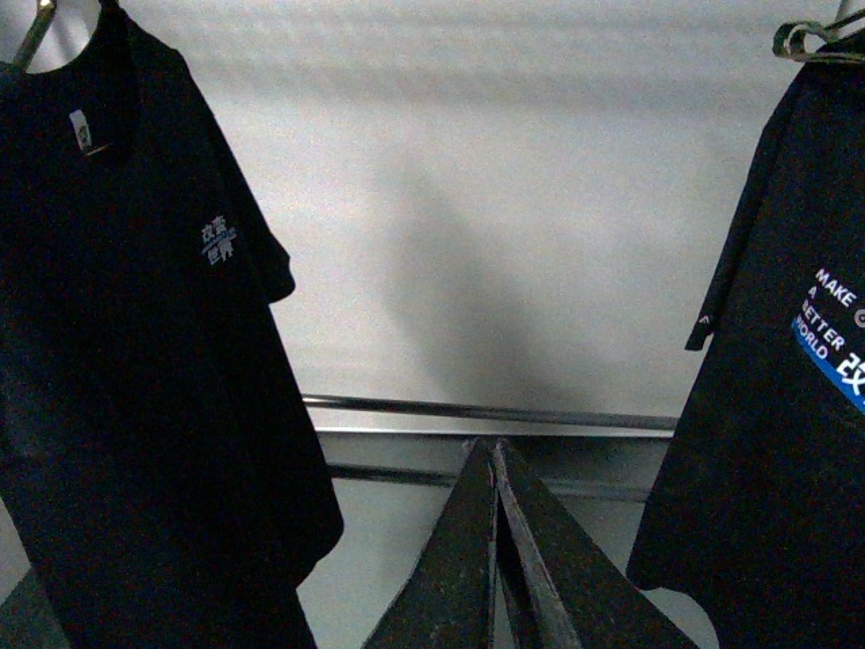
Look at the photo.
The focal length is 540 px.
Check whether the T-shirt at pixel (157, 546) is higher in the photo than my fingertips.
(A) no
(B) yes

(A) no

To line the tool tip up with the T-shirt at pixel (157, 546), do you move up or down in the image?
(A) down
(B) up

(A) down

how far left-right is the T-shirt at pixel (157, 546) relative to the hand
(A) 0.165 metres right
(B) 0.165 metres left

(B) 0.165 metres left

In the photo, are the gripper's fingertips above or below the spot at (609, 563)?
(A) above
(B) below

(A) above

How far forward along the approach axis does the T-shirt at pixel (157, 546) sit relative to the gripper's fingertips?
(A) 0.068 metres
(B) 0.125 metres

(B) 0.125 metres

